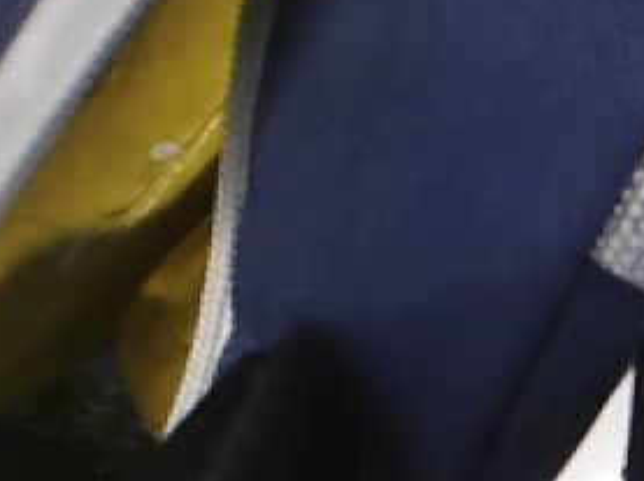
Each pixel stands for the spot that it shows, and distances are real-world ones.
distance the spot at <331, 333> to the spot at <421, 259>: 0.013 meters.
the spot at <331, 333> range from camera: 0.117 meters.
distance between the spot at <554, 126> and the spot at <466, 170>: 0.010 meters.
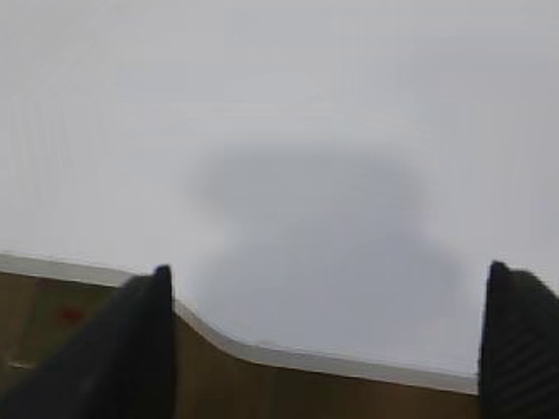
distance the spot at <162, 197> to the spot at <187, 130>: 0.038 meters.
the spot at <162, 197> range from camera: 0.373 meters.
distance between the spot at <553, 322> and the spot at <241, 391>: 1.147 meters.
